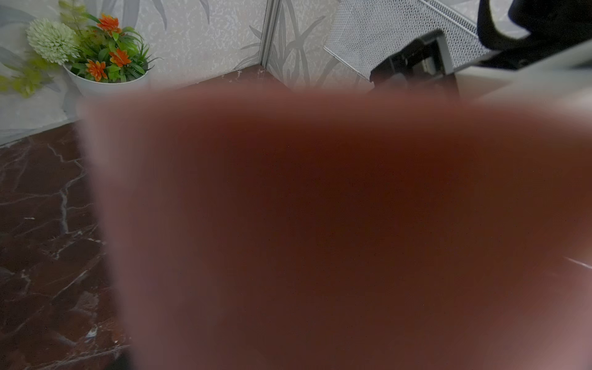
From the camera, point (392, 33) is more distant than the potted plant at (102, 61) by 196 millimetres.
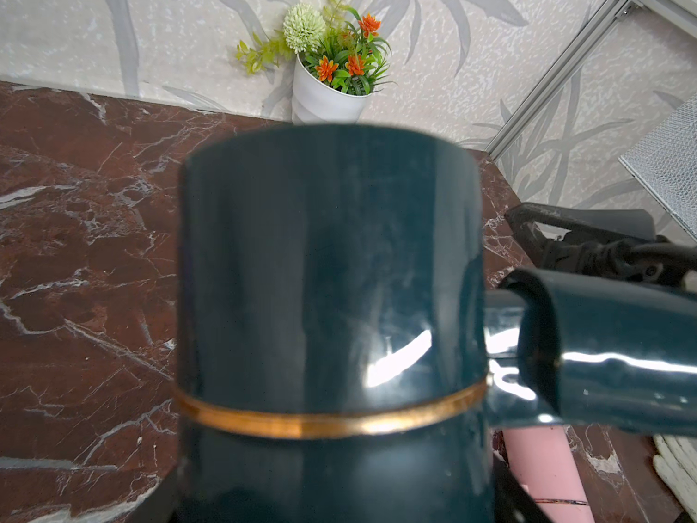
From the camera, point (547, 119) is more distant than point (280, 118) by 166 millimetres.
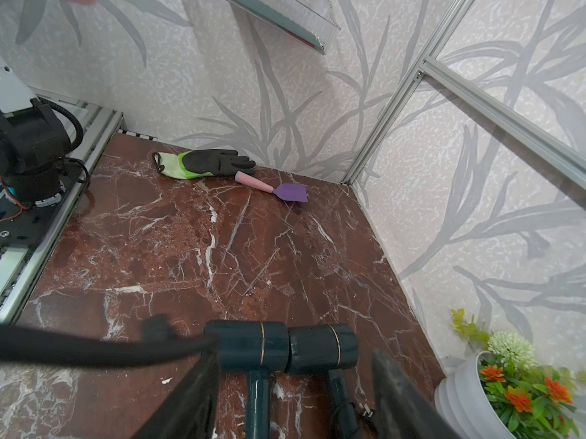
From the camera, the purple spatula at (280, 190) is more distant than point (289, 336) by 302 millimetres.
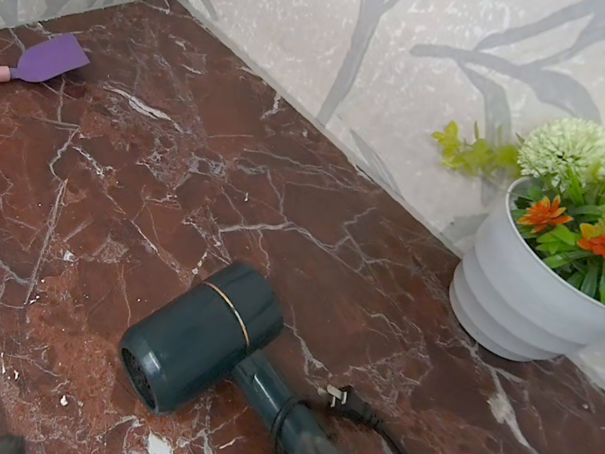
From the camera, point (197, 1) is more distant than the flower pot at (508, 305) by 279 millimetres.
